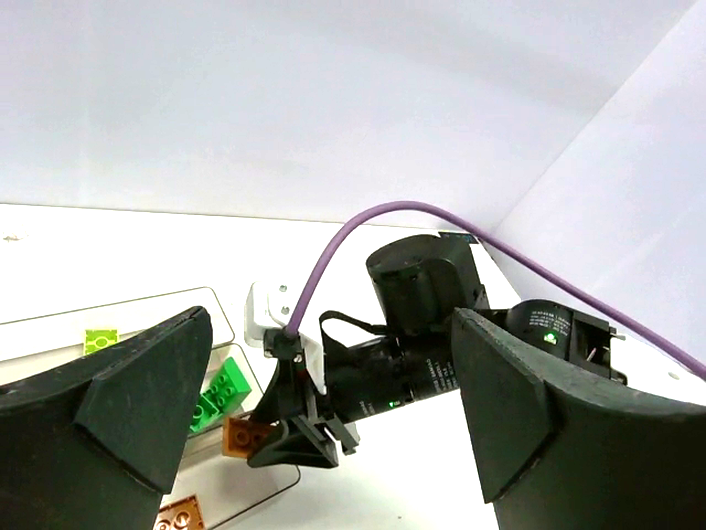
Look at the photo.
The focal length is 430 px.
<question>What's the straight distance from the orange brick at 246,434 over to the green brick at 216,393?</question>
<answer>109mm</answer>
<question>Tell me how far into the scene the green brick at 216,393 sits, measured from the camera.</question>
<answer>457mm</answer>
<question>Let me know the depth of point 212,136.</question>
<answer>557mm</answer>
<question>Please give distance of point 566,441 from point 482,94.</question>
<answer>689mm</answer>
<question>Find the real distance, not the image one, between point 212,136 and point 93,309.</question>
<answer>255mm</answer>
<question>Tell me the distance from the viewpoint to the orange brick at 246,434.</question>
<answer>362mm</answer>
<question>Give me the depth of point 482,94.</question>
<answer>666mm</answer>
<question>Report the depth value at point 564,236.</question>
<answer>870mm</answer>
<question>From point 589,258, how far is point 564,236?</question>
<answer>69mm</answer>
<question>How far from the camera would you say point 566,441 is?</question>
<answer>71mm</answer>
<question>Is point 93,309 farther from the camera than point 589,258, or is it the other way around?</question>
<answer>point 589,258</answer>
